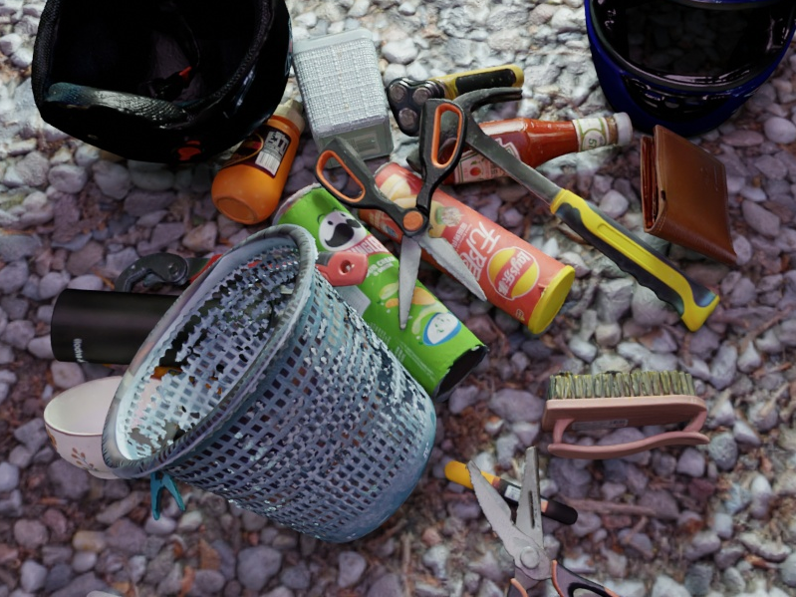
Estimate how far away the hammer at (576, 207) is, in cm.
88.3
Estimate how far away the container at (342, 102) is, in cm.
95.5
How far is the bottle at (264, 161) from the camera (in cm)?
94.6
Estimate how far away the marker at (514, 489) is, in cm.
80.8
